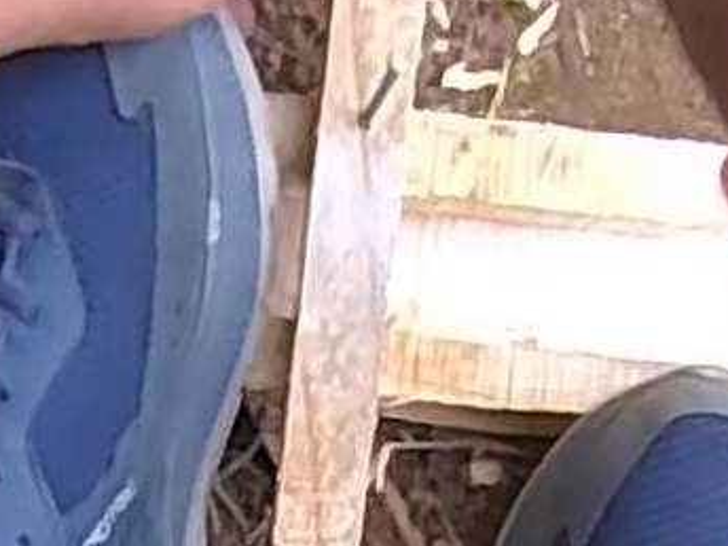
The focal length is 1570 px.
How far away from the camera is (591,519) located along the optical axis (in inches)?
17.03

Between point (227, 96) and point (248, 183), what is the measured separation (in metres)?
0.024

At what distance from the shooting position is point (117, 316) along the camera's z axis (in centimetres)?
40.5

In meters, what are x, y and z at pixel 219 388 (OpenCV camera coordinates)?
(-0.040, 0.032, 0.439)

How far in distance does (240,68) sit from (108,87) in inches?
1.51

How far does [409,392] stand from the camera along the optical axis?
0.463 metres

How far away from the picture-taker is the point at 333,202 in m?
0.432

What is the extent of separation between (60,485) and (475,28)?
0.222 metres

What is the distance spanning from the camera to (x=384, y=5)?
43.9cm

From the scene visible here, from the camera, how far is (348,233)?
1.415ft

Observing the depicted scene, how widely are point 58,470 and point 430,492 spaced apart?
0.146 m

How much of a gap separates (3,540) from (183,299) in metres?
0.082

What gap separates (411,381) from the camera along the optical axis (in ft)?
1.521

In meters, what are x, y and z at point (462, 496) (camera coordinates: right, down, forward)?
(0.031, 0.071, 0.497)

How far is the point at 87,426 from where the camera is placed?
1.296ft

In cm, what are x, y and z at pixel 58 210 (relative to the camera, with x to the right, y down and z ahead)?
(-7.7, -1.6, 40.6)

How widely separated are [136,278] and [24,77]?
62 mm

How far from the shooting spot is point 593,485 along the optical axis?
0.439m
